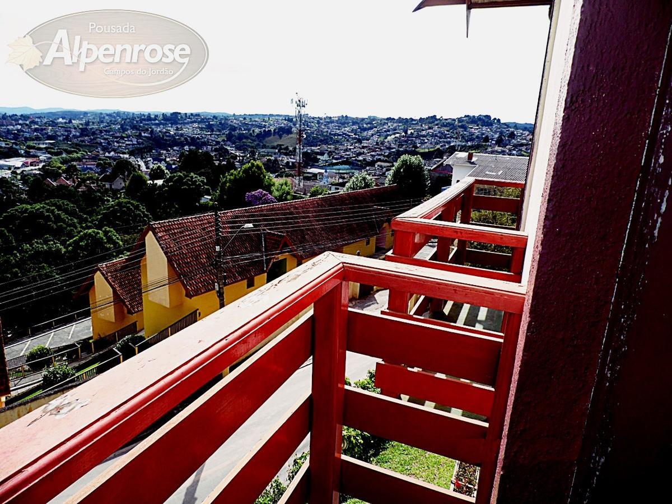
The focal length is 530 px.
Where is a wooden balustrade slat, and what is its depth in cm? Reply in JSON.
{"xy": [424, 346], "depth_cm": 258.3}
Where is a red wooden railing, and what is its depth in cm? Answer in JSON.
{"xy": [457, 238], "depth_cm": 422.8}
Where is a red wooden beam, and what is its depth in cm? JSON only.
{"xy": [437, 283], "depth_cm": 248.2}
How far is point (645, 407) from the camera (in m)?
1.69
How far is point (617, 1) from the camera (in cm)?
161.1
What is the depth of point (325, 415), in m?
2.69
